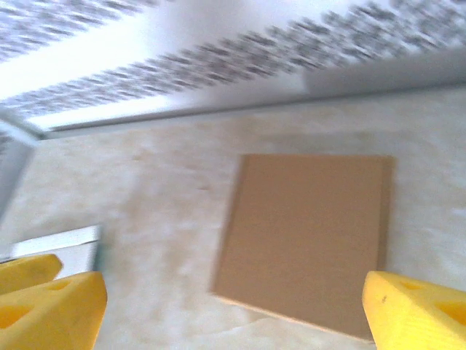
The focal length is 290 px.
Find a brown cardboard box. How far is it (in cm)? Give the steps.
Position in the image: (306, 229)
Endpoints: (291, 318), (317, 155)
Span in the image = √((317 - 291)² + (318 - 155)²) = 165 px
Physical span ≈ 15.0 cm
Distance = focal length × physical span / span in the image = 290 × 15.0 / 165 = 26.4 cm
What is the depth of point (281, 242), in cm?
26.6
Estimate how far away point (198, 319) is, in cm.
32.7
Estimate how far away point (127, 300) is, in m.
0.38
